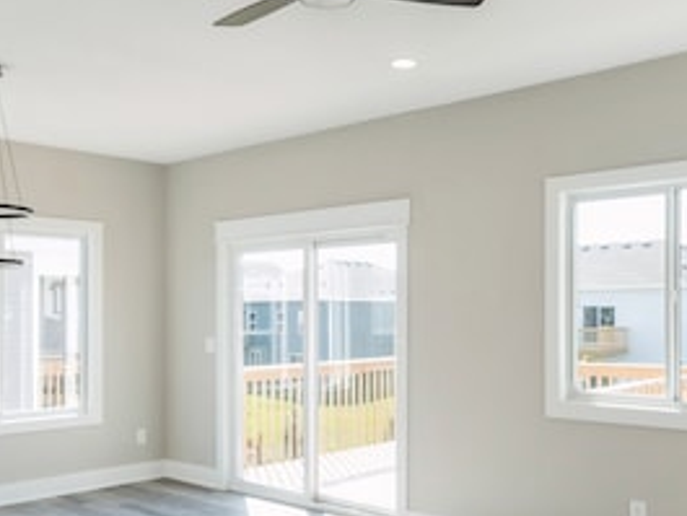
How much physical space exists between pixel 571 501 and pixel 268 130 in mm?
3353

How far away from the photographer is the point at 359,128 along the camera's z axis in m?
5.87

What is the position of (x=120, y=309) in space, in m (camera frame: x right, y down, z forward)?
(-1.94, 0.46, 6.98)

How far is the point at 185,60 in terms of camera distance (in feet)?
14.5

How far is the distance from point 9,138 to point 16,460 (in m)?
2.50

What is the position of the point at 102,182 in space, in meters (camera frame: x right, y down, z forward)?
(-2.06, -0.63, 6.91)

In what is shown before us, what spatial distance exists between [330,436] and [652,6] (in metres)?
3.77

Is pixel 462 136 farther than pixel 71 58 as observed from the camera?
Yes

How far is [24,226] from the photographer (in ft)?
20.8

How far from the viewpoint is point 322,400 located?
20.2 ft

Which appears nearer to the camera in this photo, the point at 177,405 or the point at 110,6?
the point at 110,6

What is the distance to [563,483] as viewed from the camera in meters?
4.64

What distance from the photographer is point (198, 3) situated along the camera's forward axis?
3.64 meters

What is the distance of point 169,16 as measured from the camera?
12.4 feet

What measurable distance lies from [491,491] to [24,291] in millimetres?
3961

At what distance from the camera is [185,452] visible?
7.03 metres

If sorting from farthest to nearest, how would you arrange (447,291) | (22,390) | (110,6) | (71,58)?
(22,390), (447,291), (71,58), (110,6)

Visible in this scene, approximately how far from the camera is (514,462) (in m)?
4.85

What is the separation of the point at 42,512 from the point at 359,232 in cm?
312

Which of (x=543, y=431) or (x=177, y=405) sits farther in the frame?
(x=177, y=405)

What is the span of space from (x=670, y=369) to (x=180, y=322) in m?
4.24

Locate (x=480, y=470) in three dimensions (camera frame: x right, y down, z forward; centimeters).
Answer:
(85, 133, 500)

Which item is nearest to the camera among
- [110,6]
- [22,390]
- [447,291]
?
[110,6]
